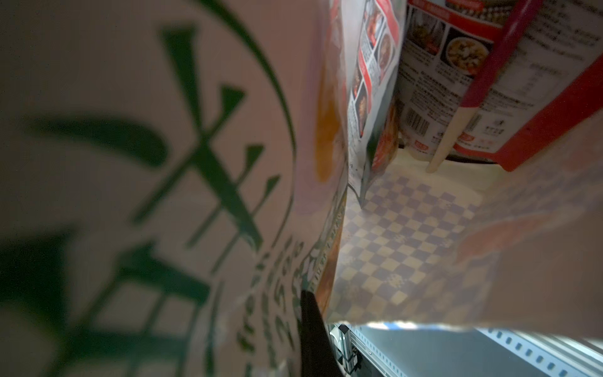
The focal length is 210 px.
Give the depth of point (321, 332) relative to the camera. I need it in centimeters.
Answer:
Around 6.9 centimetres.
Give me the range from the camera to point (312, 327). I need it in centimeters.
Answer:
Around 7.1 centimetres.
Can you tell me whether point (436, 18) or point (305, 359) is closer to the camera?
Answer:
Point (305, 359).
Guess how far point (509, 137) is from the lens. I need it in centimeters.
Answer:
Around 17.1 centimetres.
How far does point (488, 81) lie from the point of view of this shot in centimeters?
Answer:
Around 14.6 centimetres.
